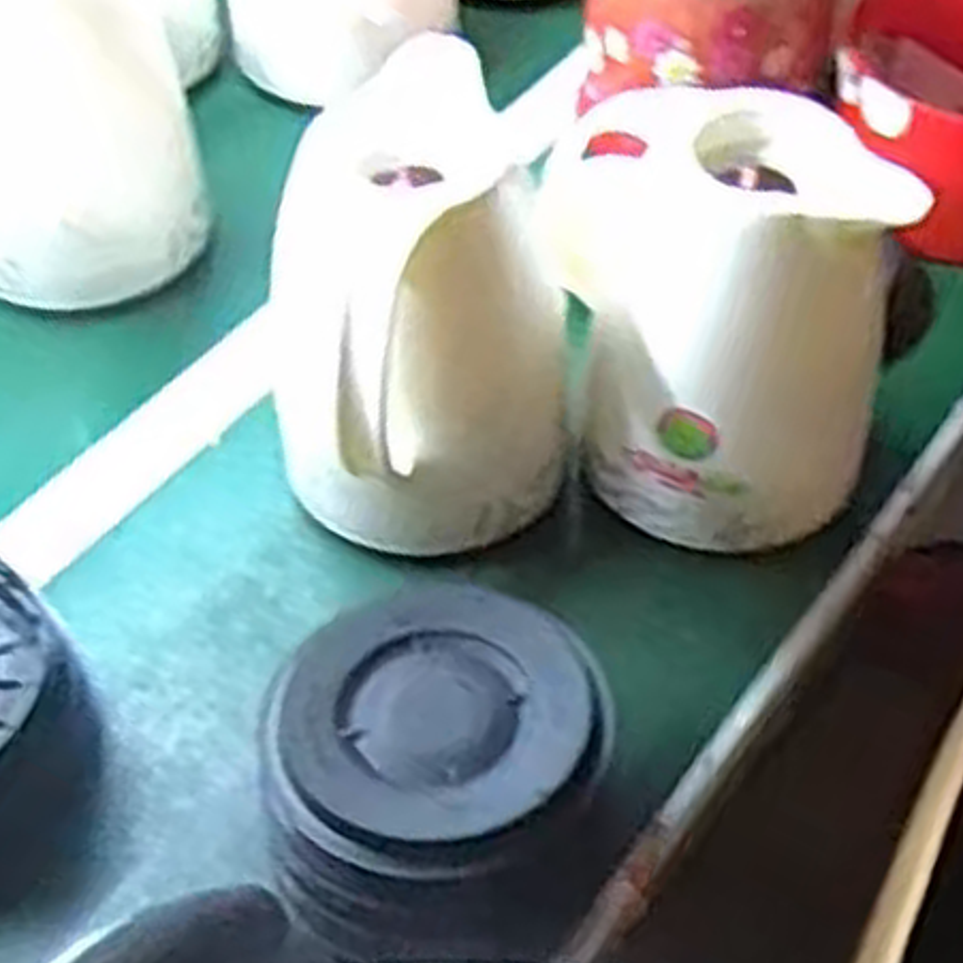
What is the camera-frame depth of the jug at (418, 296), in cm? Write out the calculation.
Edges: (421, 32), (441, 557)
Real size across the view ≈ 23.8 cm
Size in pixels = √((441 - 421)² + (557 - 32)²) = 525 px
Focal length ≈ 1570 px
Distance = focal length × real size / size in pixels = 1570 × 23.8 / 525 = 71.2 cm
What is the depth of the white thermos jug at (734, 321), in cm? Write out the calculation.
Edges: (734, 88), (734, 556)
Real size across the view ≈ 21.6 cm
Size in pixels = 556 - 88 = 468 px
Distance = focal length × real size / size in pixels = 1570 × 21.6 / 468 = 72.5 cm
